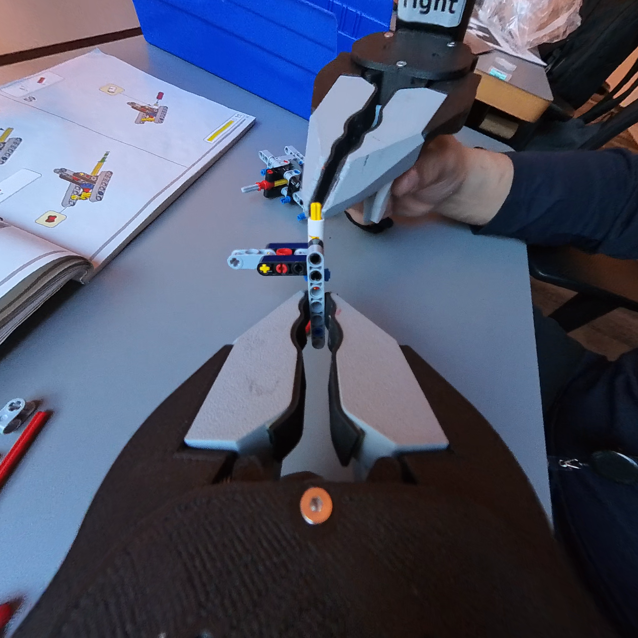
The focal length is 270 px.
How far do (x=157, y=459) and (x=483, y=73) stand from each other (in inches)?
24.20

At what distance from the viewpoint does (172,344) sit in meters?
0.167

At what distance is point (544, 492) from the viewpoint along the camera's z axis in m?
0.171

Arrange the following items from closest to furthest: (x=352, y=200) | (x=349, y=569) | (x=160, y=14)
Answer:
(x=349, y=569)
(x=352, y=200)
(x=160, y=14)

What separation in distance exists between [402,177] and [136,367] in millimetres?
205

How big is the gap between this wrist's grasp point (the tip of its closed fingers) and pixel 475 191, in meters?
0.205

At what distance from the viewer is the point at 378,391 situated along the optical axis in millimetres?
77

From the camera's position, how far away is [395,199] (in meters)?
0.225

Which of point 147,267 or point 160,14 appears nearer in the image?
point 147,267

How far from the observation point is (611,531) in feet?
0.758

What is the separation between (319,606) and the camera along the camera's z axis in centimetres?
3.9

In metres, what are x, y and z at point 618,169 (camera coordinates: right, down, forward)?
(0.281, -0.139, 0.250)

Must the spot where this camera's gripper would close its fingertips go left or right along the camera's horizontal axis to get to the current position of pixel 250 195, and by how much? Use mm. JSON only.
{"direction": "left", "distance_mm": 64}

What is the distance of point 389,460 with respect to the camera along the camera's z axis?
0.060 m

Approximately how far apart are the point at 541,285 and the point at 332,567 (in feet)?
5.836

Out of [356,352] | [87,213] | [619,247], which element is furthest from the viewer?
[619,247]

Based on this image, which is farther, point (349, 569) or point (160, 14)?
point (160, 14)

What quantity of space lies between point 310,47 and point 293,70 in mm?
32

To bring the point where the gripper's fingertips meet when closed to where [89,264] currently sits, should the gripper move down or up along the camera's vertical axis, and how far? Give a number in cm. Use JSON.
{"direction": "up", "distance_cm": 2.0}

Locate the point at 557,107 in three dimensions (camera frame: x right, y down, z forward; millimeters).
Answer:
(579, -513, 649)

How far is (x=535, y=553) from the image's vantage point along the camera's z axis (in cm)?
4.7

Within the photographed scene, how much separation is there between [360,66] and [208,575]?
0.758 ft

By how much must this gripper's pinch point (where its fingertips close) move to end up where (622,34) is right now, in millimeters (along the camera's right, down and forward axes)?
(734, -673, 495)

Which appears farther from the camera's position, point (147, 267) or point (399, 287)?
point (399, 287)

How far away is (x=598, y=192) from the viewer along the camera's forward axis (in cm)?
25.4

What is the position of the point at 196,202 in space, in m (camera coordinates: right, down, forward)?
(-0.106, -0.101, 0.233)

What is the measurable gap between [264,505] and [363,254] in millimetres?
224
